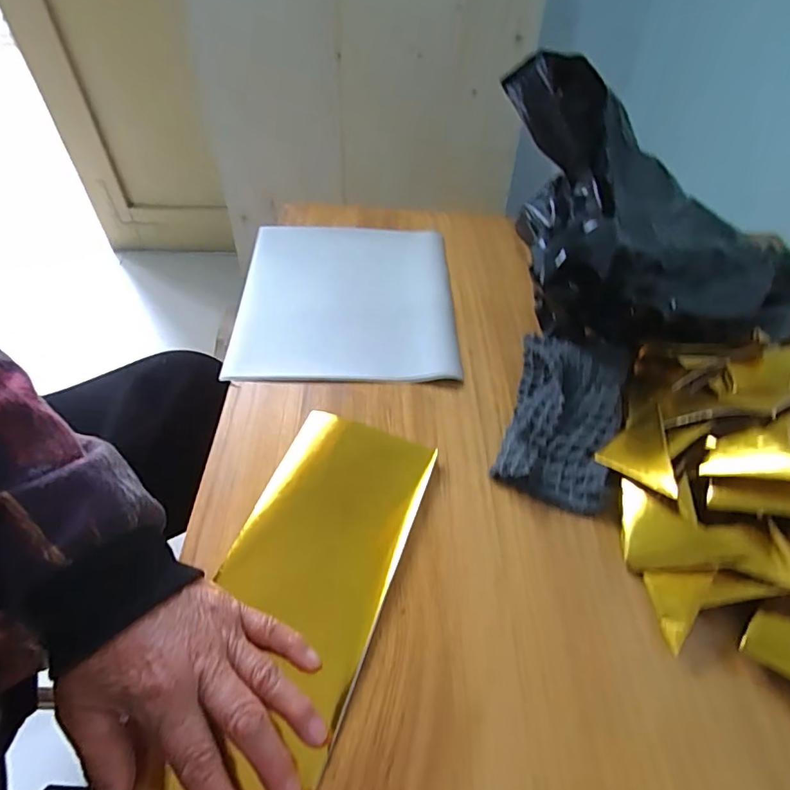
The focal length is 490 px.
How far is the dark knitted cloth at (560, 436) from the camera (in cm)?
41.9
